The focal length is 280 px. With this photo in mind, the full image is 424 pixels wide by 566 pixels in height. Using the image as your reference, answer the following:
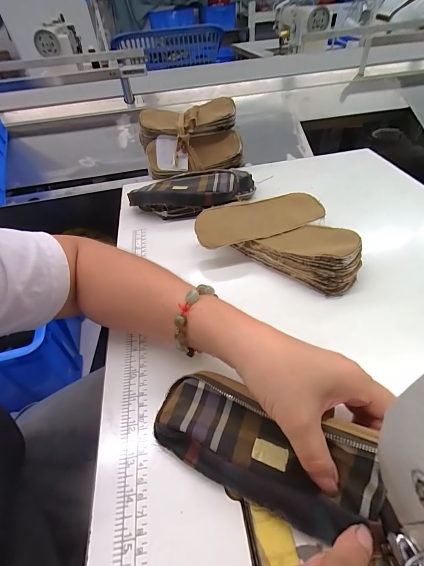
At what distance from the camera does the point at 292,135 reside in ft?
2.513

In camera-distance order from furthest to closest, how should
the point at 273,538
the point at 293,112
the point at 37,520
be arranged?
1. the point at 293,112
2. the point at 37,520
3. the point at 273,538

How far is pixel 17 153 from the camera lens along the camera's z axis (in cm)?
73.7

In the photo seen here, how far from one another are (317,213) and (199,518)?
14.50 inches

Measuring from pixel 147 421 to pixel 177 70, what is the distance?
1213 mm

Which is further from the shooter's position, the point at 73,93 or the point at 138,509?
the point at 73,93

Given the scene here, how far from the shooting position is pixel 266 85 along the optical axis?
83.7 cm

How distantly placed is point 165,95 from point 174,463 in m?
0.886

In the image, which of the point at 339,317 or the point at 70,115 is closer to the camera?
the point at 339,317

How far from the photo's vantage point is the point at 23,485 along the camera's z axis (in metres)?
0.326

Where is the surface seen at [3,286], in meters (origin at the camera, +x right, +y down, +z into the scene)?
(-0.172, 0.003, 0.231)

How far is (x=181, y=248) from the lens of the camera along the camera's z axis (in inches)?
16.69

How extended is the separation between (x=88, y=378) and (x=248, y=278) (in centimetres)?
27.3

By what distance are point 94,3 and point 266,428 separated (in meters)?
1.716

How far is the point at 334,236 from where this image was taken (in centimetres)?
35.6

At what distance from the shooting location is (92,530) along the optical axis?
20.1cm

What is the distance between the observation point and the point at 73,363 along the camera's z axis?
0.644m

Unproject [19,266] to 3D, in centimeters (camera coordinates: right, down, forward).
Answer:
(-16.7, -1.4, 24.1)

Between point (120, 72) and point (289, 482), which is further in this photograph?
point (120, 72)

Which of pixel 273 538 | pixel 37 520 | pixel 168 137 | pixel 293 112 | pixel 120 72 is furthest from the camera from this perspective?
pixel 293 112

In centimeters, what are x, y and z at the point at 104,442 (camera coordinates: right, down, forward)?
(-9.2, 13.7, 23.9)

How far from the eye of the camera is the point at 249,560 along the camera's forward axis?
7.25 inches

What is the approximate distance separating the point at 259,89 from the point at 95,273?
0.847 meters
